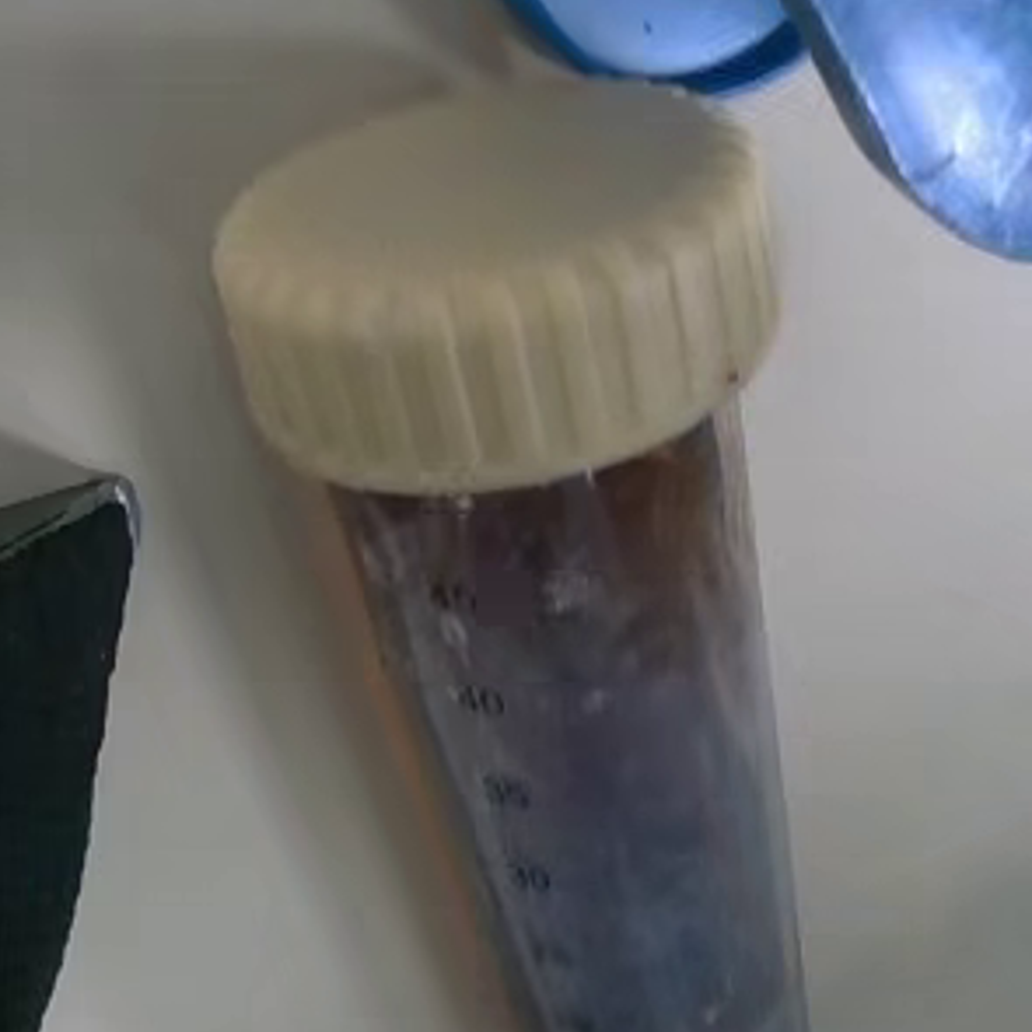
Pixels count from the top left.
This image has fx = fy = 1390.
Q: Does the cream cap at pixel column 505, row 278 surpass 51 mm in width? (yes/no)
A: No.
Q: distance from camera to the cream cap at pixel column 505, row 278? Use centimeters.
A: About 8.2 cm.
